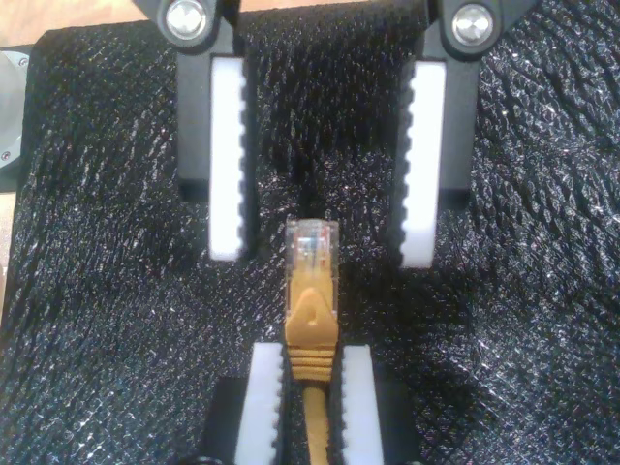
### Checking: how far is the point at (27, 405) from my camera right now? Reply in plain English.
The point at (27, 405) lies at roughly 0.386 meters from the camera.

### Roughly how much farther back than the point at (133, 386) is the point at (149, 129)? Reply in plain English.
The difference in camera distance, the point at (149, 129) minus the point at (133, 386), is 0.208 meters.

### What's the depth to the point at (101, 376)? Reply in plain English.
From where the picture was taken, the point at (101, 376) is about 0.383 meters away.

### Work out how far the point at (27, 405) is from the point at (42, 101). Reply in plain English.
Between the point at (27, 405) and the point at (42, 101), the distance is 0.218 meters.

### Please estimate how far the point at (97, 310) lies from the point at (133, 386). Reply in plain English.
The estimated distance from the point at (133, 386) to the point at (97, 310) is 0.199 meters.

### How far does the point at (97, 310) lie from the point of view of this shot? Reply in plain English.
The point at (97, 310) sits 0.396 meters from the camera.

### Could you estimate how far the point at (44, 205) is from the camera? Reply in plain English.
The distance from the camera to the point at (44, 205) is 0.422 meters.

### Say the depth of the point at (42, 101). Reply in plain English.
The camera is separated from the point at (42, 101) by 0.443 meters.

